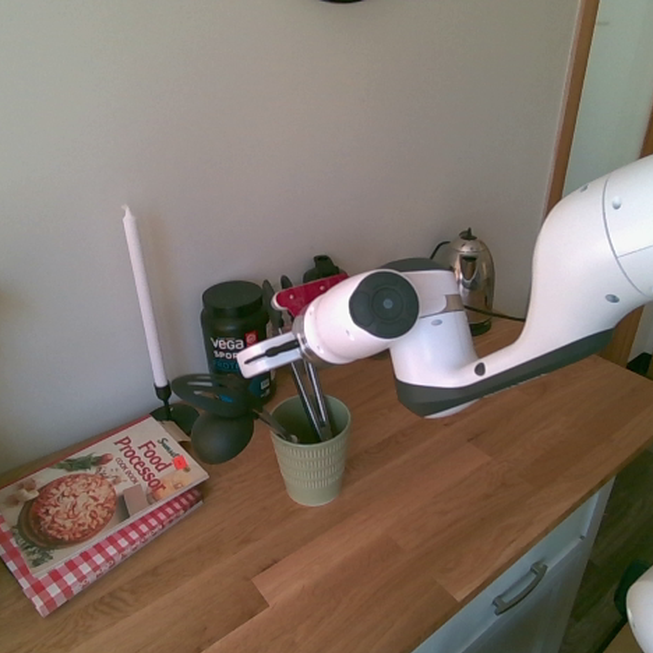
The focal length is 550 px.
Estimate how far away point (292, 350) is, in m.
0.694
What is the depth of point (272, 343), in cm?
68.6
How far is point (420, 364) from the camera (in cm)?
61.0
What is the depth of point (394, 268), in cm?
61.6
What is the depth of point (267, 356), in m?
0.665
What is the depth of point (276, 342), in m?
0.688
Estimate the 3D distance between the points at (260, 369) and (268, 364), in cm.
1.2
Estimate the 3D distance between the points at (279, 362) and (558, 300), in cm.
34.1
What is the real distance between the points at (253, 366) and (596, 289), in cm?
40.4
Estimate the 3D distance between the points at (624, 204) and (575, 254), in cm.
5.1
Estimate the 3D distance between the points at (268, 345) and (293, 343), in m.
0.032
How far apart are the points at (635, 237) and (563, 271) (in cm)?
6.2
